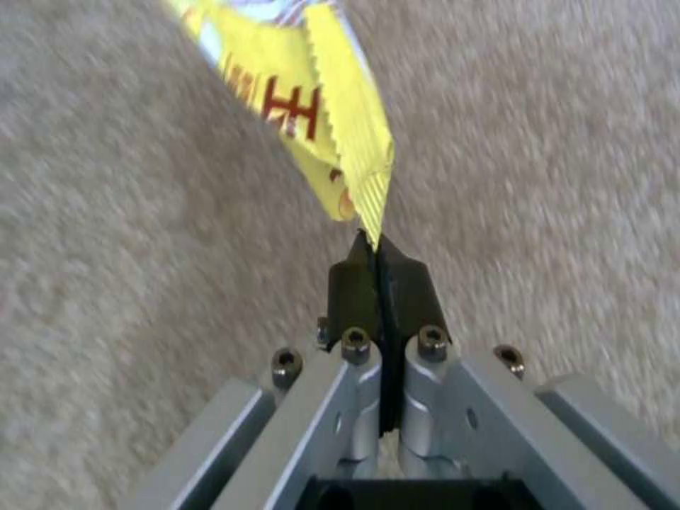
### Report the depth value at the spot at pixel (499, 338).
It's 14 centimeters away.

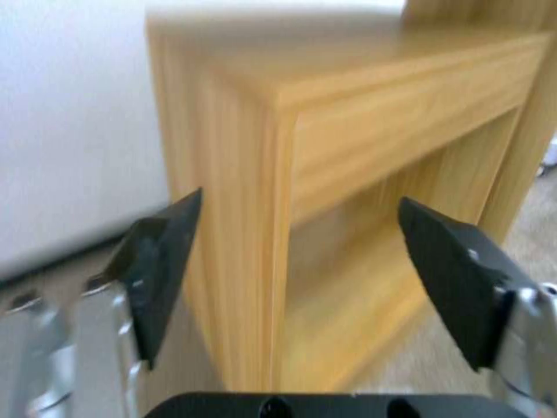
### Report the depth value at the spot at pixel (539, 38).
It's 48 centimeters away.

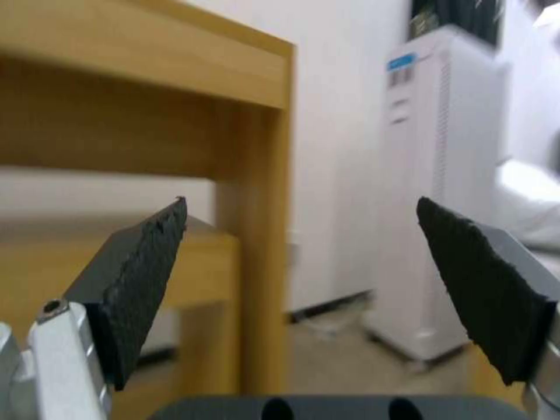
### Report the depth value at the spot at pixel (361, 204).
It's 186 centimeters away.

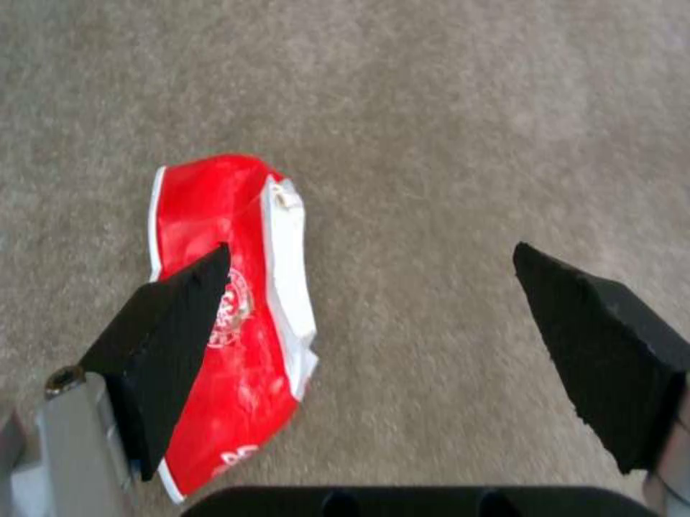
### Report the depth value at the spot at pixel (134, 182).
It's 27 centimeters away.

